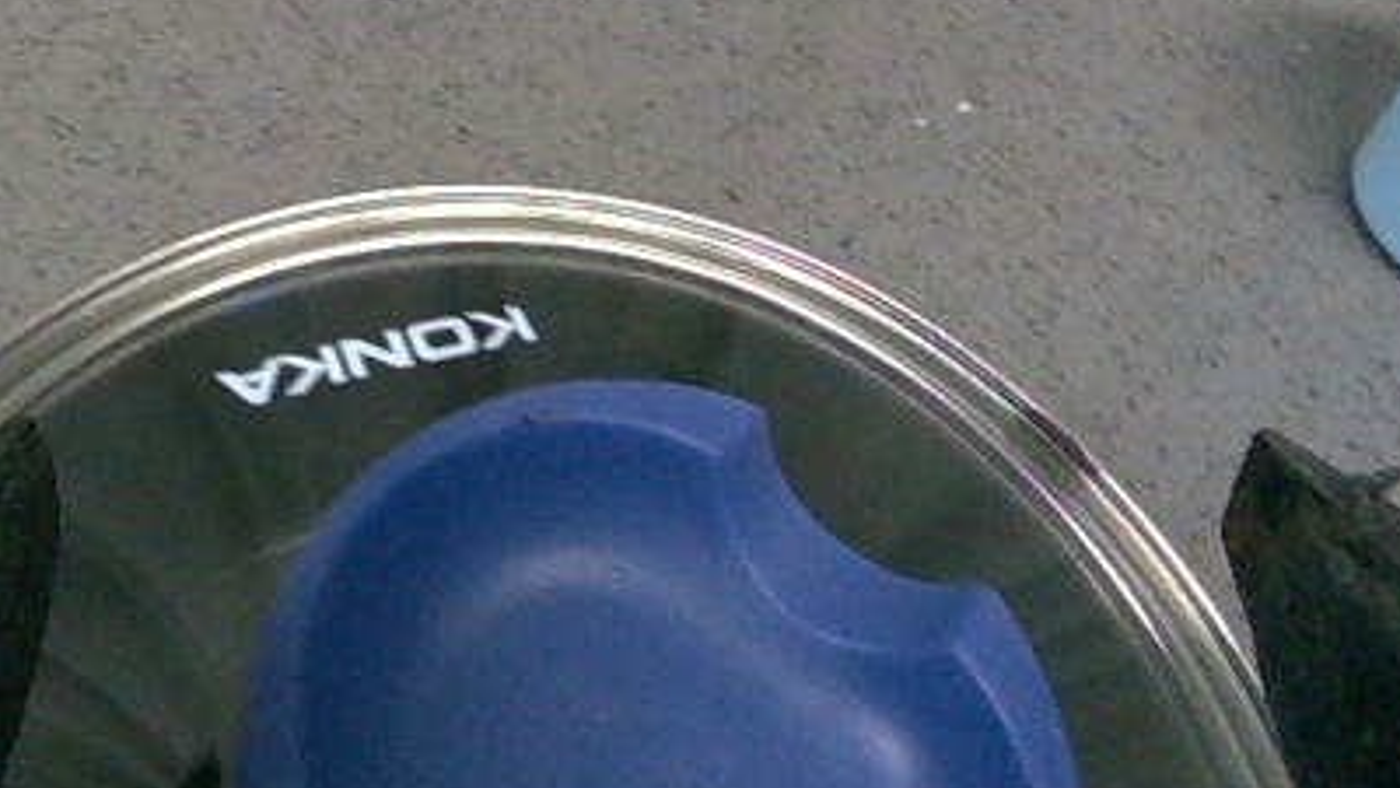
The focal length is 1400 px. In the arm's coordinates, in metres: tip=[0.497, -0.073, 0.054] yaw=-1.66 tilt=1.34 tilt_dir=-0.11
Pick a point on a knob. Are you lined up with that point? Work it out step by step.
Knob: pixel (659, 744)
Spot straight below the gripper: (631, 503)
Offset right in the picture ~ 0.002 m
Offset up in the picture ~ -0.015 m
Picture right, in the arm's axes = (cos(yaw), sin(yaw)) = (cos(-1.66), sin(-1.66)) = (-0.089, -0.996)
Picture up, in the arm's axes = (-sin(yaw), cos(yaw)) = (0.996, -0.089)
Move = offset right * picture right + offset up * picture up = 0.002 * (-0.089, -0.996) + (-0.015) * (0.996, -0.089) = (-0.015, -0.001) m
Goal = tip + move = (0.497, -0.073) + (-0.015, -0.001) = (0.482, -0.074) m
Length of the move = sqrt((-0.015)**2 + (-0.001)**2) = 0.015 m
Lined up (within 0.02 m)? 0.015 < 0.02, so yes
